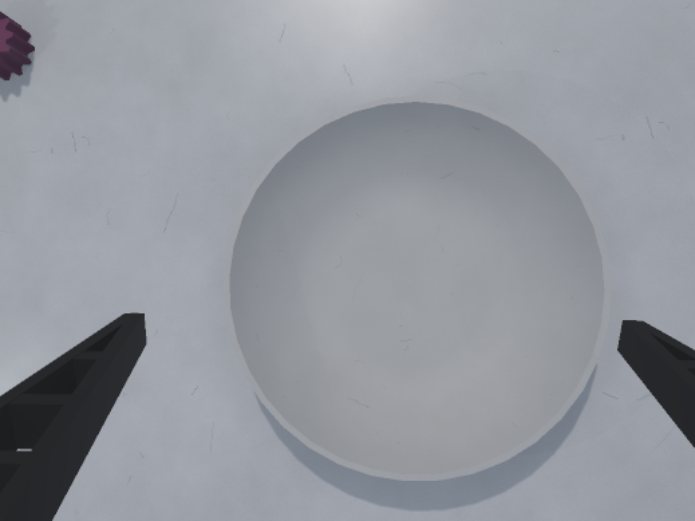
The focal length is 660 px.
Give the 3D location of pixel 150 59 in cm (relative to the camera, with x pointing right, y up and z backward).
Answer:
(-11.0, 11.2, -36.0)

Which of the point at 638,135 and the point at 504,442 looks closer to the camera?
the point at 504,442

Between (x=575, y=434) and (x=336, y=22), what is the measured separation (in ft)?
0.810

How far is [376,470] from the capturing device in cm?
30.4

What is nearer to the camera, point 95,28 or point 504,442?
point 504,442

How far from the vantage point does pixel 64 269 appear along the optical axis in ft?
1.174

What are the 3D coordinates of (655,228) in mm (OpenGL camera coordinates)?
(154, 16, -333)

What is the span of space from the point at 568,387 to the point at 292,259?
0.476 feet

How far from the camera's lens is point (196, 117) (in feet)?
1.168

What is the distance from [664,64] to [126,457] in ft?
1.138

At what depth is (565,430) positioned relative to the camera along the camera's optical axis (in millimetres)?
332

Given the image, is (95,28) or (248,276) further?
(95,28)

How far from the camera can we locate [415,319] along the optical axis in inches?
13.25

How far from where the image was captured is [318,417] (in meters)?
0.319

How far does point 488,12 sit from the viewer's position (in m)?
0.345

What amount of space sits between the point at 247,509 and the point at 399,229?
166 millimetres

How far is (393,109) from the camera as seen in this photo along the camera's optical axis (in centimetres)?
31.5
